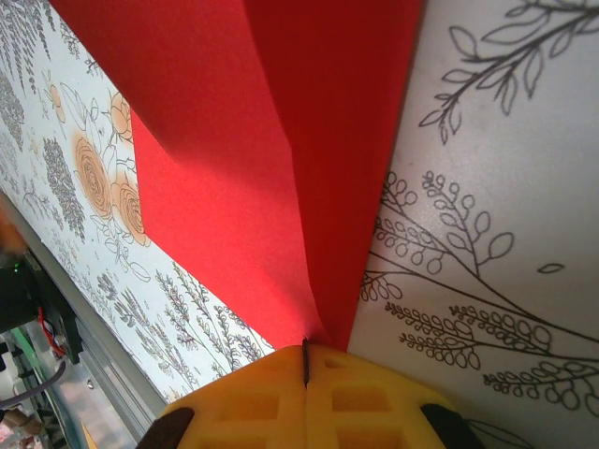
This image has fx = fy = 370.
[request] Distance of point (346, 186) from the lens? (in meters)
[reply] 0.066 m
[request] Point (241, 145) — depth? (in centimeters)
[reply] 8.2 cm
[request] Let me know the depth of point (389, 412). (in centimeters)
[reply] 6.3 cm
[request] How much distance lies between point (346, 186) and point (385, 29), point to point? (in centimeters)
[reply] 2.6 cm
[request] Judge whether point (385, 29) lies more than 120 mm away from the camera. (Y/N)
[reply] N
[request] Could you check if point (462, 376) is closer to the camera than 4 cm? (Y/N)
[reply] N
